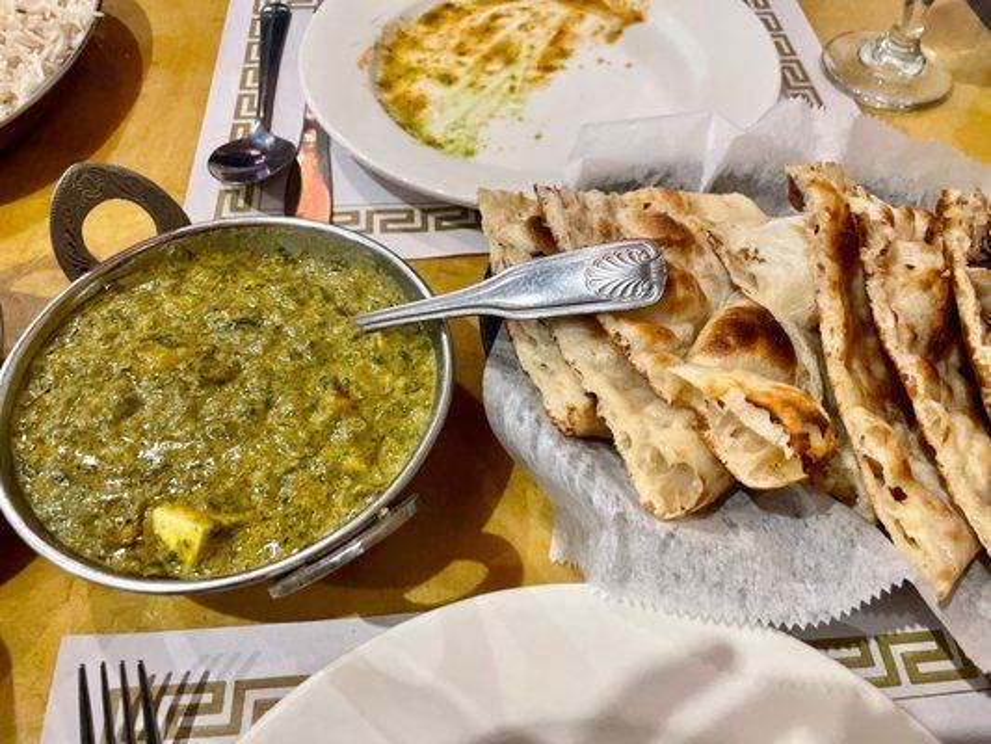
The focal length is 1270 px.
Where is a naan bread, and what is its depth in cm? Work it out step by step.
Location: (878, 393)
Edge pixels: (800, 170), (941, 594)
Apparent span = √((941 - 800)² + (594 - 170)²) = 447 px
True span ≈ 14.6 cm
Depth = focal length · true span / apparent span = 1270 · 14.6 / 447 = 41.5 cm
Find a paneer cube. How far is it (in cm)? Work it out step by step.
Location: (183, 531)
Edge pixels: (155, 508), (203, 549)
Apparent span = √((203 - 155)² + (549 - 508)²) = 63 px
True span ≈ 2.0 cm
Depth = focal length · true span / apparent span = 1270 · 2.0 / 63 = 40.3 cm
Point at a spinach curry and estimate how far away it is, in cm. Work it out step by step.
Location: (220, 408)
Edge pixels: (19, 478), (428, 337)
Apparent span = √((428 - 19)² + (478 - 337)²) = 433 px
True span ≈ 14.9 cm
Depth = focal length · true span / apparent span = 1270 · 14.9 / 433 = 43.7 cm
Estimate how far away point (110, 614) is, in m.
0.434
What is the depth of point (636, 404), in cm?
42.6
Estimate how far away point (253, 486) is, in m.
0.421
